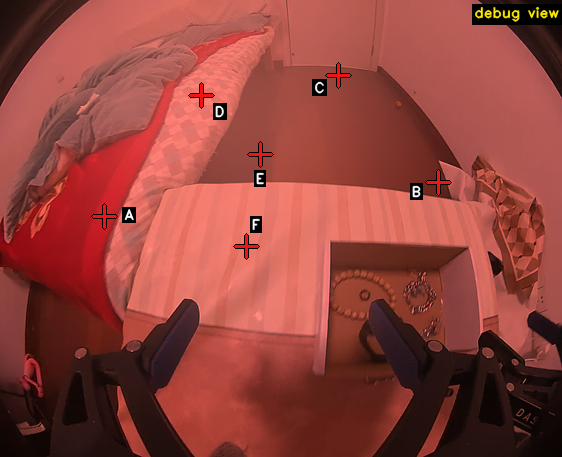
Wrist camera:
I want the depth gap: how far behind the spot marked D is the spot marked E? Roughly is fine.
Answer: That's about 20in.
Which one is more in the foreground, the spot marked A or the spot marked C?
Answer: The spot marked A sits closer.
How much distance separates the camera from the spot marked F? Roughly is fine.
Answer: Estimated at 11in.
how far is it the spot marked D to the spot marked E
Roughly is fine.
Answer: About 21in apart.
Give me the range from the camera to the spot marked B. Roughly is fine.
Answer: Somewhere near 33in.
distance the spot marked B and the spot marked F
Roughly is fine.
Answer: Approximately 42in.
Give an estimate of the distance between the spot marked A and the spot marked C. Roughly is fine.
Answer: ~77in
